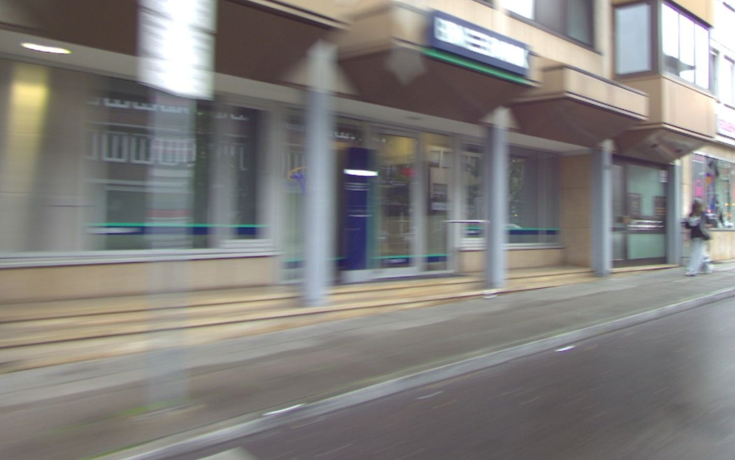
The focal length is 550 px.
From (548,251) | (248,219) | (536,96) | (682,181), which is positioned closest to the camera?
(248,219)

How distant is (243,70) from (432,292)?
405 centimetres

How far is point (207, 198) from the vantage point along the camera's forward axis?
7370mm

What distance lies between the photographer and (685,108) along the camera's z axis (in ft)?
37.2

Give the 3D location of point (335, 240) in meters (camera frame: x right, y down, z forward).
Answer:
(-0.49, 0.15, 8.47)

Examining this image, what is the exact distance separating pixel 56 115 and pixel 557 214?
9705 mm

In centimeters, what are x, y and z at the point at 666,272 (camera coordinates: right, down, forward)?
(652, 90, 1185)

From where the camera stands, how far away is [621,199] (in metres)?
12.1

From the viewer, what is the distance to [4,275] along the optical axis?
5695mm

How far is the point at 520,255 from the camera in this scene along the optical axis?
36.1 ft

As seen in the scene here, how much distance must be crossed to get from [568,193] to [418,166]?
174 inches

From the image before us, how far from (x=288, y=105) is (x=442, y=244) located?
397 cm

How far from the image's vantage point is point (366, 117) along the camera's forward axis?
8.57 meters

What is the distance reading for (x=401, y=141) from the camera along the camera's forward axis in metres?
11.1

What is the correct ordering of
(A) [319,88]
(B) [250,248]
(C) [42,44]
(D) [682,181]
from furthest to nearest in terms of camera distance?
(D) [682,181], (B) [250,248], (A) [319,88], (C) [42,44]

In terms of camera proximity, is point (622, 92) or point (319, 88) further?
point (622, 92)

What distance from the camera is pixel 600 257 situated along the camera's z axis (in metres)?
11.4

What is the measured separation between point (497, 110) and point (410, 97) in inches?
86.1

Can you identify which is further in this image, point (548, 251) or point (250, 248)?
point (548, 251)

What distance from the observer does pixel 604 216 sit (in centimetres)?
1136

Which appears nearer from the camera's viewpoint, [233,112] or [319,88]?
[319,88]

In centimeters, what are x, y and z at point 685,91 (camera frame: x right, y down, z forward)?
(674, -281, 1137)

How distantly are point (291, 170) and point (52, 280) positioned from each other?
3205 mm
